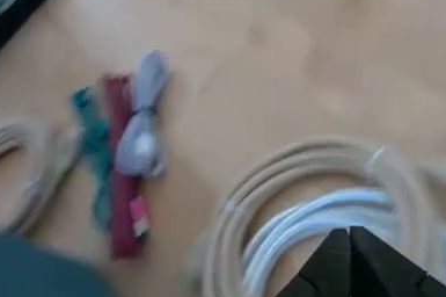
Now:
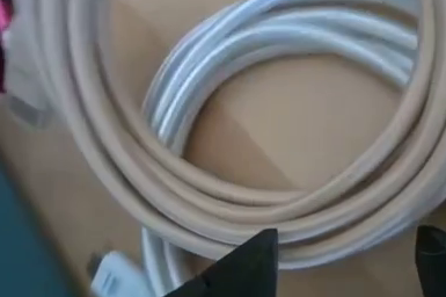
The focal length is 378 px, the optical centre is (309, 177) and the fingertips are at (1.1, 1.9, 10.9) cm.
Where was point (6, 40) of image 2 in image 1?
[138, 226]
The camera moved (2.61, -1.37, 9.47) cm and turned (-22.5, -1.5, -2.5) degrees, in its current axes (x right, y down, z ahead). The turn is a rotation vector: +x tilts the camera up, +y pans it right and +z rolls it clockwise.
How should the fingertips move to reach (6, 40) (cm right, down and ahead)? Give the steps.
In image 1: (138, 226)
Lens distortion: small
Without the rotation = (138, 226) rotated by (22.5, 1.5, 2.5) degrees = (146, 68)
Parallax in x = 146 − 6 = 140 px
Pixels from centre = 146 − 309 = -163 px
Depth = (focal length × move right − pixels from centre × move ahead) / parallax = (378 × 2.61 − (-163) × 9.47) / 140 = (986.58 − (-1543.61)) / 140 = 2530.19 / 140 = 18.1 cm
Right of the camera ≈ -14.7 cm
Down from the camera ≈ -6.7 cm
Offset = (right, down, depth) − fingertips = (-14.7, -6.7, 18.1) − (1.1, 1.9, 10.9) = (-15.8, -8.6, 7.2) cm
Between the fingers? no
